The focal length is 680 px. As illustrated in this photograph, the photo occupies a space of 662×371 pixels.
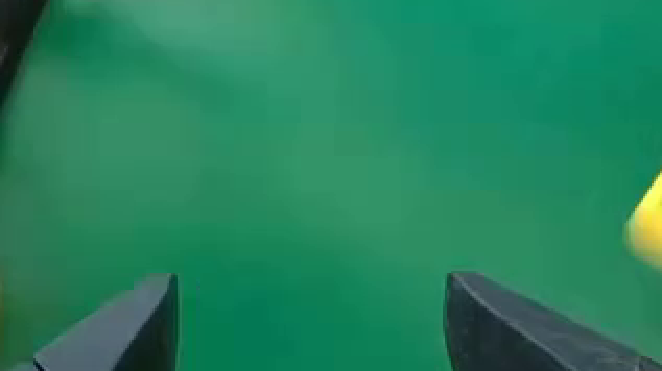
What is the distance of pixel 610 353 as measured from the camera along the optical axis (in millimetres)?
80

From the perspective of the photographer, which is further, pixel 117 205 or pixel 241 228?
pixel 117 205

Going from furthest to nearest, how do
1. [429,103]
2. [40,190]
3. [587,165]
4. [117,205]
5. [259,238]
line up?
[40,190]
[117,205]
[259,238]
[429,103]
[587,165]

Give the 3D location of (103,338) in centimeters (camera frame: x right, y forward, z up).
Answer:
(-2.7, 7.8, -1.8)

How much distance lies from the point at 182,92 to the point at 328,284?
0.196 metres

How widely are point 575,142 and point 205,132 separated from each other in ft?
0.806

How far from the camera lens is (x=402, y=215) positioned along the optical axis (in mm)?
353

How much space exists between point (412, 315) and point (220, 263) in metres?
0.142

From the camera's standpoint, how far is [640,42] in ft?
0.975

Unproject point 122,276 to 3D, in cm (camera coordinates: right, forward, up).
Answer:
(-15.4, 49.0, -6.7)

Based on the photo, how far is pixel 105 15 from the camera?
1.882ft

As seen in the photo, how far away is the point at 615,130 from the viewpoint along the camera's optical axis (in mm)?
297

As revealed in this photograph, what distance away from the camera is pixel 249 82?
0.443 meters

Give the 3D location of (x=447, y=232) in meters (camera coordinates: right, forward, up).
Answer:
(0.055, 0.335, -0.023)

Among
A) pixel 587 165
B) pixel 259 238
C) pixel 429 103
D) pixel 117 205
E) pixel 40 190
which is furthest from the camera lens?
pixel 40 190

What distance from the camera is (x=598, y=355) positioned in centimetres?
7.9

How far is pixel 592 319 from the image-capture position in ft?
0.943

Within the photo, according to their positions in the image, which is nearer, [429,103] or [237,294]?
[429,103]

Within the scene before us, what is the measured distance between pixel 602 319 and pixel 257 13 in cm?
28.4

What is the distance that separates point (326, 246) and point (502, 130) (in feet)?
0.372

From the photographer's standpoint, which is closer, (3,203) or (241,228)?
(241,228)

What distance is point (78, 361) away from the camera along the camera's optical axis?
72 millimetres

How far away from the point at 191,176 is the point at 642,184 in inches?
11.08
